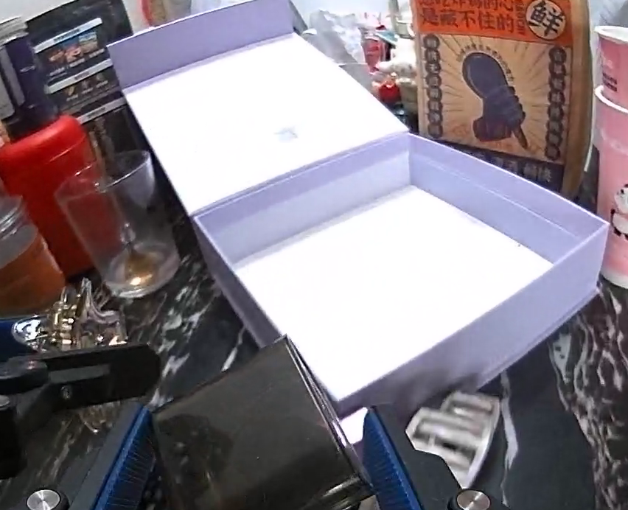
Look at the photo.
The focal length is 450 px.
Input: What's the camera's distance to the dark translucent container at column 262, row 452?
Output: Approximately 9.4 centimeters
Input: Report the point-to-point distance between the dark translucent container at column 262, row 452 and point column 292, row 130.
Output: Approximately 35.9 centimeters
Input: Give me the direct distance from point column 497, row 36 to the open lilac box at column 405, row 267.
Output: Approximately 21.1 centimeters
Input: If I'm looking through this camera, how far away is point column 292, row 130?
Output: Approximately 41.5 centimeters
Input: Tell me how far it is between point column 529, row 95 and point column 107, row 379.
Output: Approximately 36.9 centimeters
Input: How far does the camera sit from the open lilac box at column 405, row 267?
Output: Approximately 34.7 centimeters
